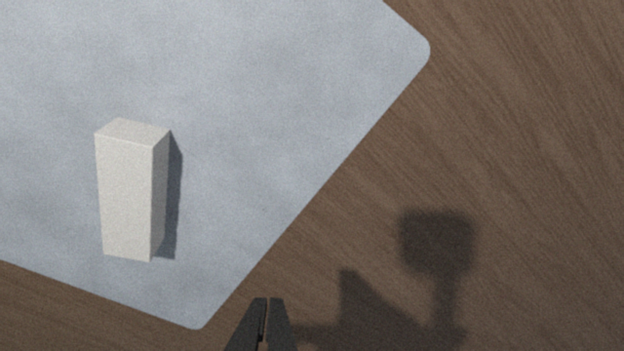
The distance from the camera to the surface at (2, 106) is 0.215 m.
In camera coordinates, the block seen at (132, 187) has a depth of 0.214 m.
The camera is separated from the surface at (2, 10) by 0.186 m.
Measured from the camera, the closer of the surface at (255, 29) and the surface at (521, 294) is the surface at (255, 29).
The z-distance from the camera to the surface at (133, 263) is 0.292 m.
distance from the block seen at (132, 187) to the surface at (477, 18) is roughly 0.245 m
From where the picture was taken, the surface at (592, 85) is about 0.212 m away.
